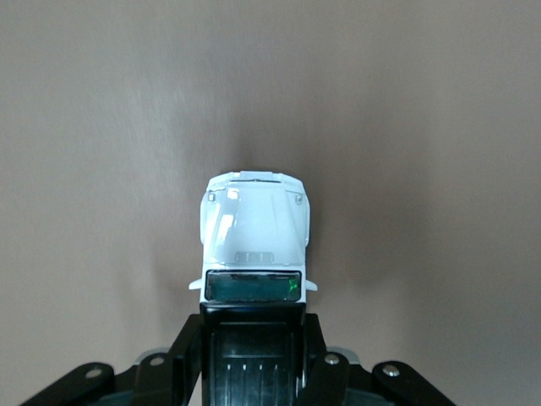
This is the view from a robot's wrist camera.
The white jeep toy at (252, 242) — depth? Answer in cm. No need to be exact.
14
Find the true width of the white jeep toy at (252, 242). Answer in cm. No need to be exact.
5
